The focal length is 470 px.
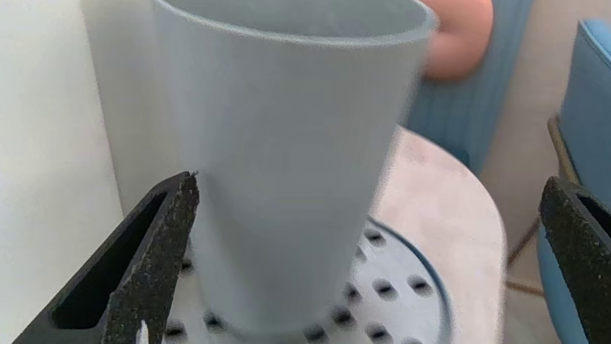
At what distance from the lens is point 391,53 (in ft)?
0.40

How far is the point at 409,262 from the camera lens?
0.23m

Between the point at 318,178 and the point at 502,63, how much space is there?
1000 millimetres

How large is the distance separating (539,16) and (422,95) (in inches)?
11.29

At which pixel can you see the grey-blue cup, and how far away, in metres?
(289, 143), 0.129 metres

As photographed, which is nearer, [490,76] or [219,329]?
[219,329]

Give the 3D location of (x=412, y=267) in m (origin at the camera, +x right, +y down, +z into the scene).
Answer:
(0.053, 0.047, 0.227)

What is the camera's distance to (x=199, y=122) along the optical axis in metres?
0.14

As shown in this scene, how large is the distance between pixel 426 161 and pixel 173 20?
1.130ft

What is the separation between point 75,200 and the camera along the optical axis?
0.512 feet

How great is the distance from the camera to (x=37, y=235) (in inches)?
6.15

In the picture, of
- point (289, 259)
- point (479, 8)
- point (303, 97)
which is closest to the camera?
point (303, 97)

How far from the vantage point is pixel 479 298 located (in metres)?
0.28

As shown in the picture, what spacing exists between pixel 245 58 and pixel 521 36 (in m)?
1.02

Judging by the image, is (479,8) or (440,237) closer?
(440,237)

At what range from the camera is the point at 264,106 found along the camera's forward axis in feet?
0.40

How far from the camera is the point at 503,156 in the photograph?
114.0 cm

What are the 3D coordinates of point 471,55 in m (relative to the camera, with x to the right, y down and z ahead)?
(0.356, -0.248, 1.000)
